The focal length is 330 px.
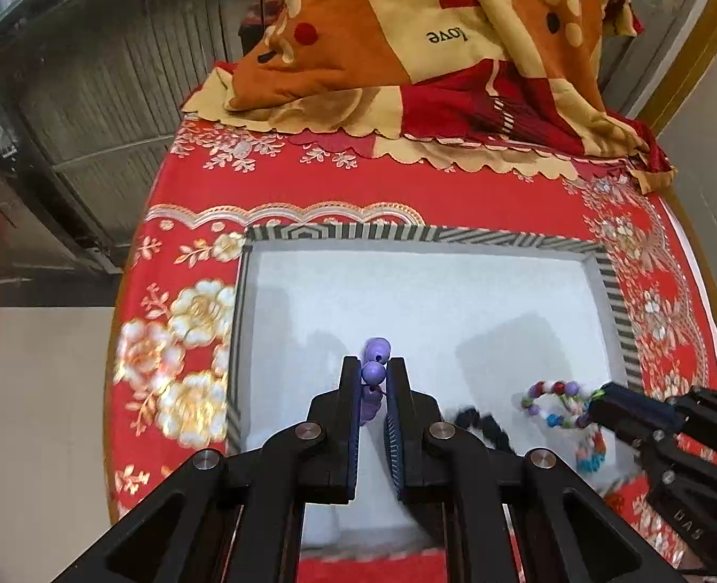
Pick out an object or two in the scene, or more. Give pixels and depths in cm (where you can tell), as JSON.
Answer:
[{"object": "patterned blanket", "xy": [429, 48], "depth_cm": 32.0}, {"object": "purple bead bracelet", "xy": [374, 368]}, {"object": "white tray", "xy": [429, 235], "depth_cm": 25.1}]

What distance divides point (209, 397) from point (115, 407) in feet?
0.265

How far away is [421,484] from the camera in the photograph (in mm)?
63

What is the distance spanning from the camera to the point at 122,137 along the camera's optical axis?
0.577m

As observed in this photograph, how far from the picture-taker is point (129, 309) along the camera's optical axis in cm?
21.9

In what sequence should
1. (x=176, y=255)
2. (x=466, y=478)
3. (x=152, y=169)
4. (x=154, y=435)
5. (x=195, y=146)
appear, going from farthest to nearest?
1. (x=152, y=169)
2. (x=195, y=146)
3. (x=176, y=255)
4. (x=154, y=435)
5. (x=466, y=478)

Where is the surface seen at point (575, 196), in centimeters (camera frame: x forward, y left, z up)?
(33.3, -26.8, 11.8)

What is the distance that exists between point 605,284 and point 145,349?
0.412 metres

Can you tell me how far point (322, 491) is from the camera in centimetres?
6.8

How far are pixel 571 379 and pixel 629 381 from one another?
63mm

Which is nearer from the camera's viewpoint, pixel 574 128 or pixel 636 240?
pixel 636 240

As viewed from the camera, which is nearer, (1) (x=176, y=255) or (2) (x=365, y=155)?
(1) (x=176, y=255)

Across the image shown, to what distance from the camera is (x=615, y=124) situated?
0.340 m

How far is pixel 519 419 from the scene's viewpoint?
8.70 inches

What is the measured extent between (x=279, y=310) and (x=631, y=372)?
0.312m

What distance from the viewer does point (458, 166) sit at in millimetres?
324

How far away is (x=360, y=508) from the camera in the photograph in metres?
0.190

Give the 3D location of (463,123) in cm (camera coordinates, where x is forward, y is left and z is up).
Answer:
(33.4, -12.1, 19.6)
